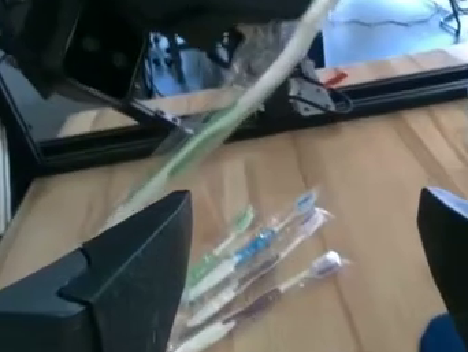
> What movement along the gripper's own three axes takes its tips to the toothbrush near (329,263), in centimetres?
4.1 centimeters right, 21.0 centimeters down and 26.1 centimeters forward
